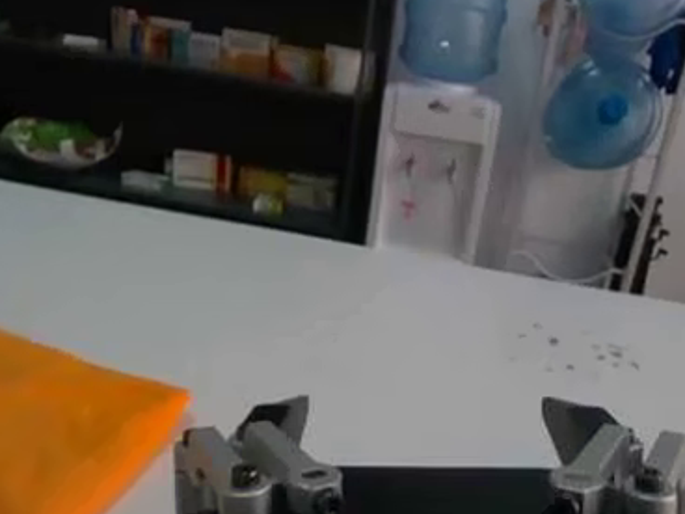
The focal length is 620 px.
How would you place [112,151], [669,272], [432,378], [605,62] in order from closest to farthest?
[432,378]
[605,62]
[669,272]
[112,151]

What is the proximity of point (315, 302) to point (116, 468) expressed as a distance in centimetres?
25.9

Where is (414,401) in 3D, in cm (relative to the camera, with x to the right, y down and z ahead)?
(5.2, 10.2, 43.4)

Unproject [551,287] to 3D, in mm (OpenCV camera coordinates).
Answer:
(229, 33, 653)

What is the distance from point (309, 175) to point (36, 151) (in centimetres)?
81.3

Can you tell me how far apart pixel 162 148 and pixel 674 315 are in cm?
178.8

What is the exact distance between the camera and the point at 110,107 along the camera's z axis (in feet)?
6.82

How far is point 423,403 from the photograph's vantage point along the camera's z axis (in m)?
0.43

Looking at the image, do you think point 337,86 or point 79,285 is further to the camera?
point 337,86

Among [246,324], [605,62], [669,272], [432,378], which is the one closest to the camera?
[432,378]

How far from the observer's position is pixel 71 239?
0.64 metres

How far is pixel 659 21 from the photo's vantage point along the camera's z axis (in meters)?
1.33

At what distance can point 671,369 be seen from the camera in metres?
0.51

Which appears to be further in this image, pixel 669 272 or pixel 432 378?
pixel 669 272

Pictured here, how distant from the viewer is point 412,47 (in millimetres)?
1600

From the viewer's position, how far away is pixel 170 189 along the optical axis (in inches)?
76.12

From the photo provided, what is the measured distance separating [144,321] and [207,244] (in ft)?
0.57

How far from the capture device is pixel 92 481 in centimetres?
32.0

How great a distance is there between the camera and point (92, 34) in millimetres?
2028

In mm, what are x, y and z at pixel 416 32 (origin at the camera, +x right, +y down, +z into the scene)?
(191, -573, 1576)

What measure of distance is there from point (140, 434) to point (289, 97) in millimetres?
1679

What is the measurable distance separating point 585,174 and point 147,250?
1.52 metres

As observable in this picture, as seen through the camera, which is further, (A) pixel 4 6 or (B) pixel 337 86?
(A) pixel 4 6
